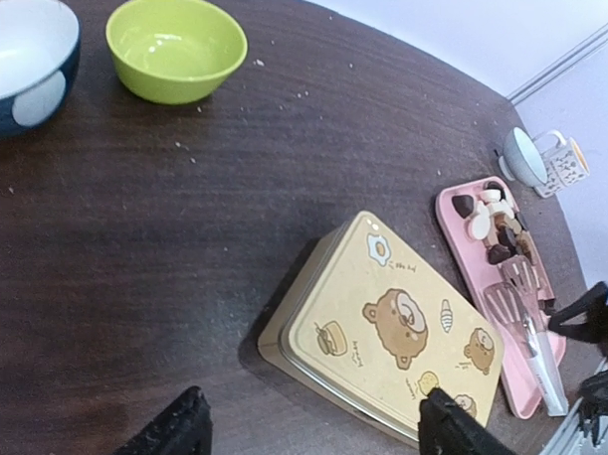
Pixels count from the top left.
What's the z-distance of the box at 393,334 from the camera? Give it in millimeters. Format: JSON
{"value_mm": 204}
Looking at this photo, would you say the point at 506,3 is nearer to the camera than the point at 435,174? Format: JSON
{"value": false}
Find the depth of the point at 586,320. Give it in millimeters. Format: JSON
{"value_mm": 242}
